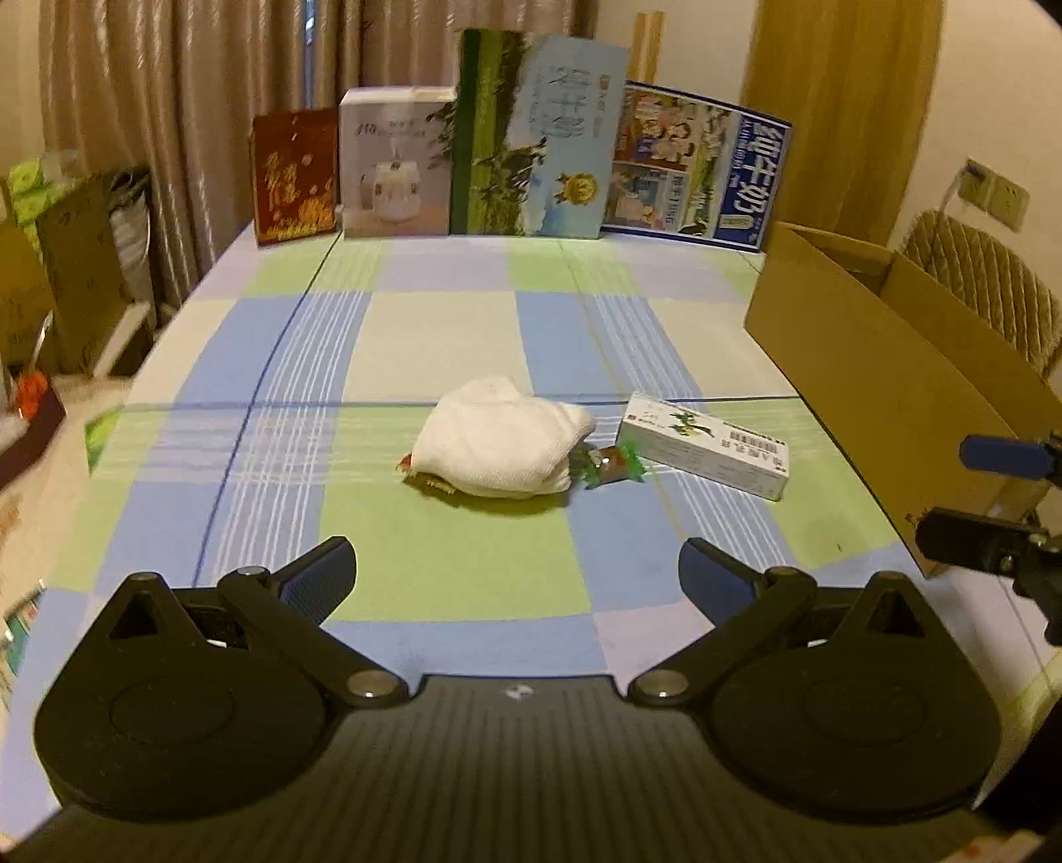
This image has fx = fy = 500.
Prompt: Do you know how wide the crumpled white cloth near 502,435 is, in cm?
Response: About 8.7 centimetres

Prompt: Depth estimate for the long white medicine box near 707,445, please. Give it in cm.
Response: About 32.0 centimetres

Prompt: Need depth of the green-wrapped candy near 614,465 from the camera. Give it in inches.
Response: About 12.4 inches

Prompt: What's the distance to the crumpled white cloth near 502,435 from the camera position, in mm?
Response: About 281 millimetres

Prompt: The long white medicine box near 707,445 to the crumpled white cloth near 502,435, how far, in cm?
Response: About 14.3 centimetres

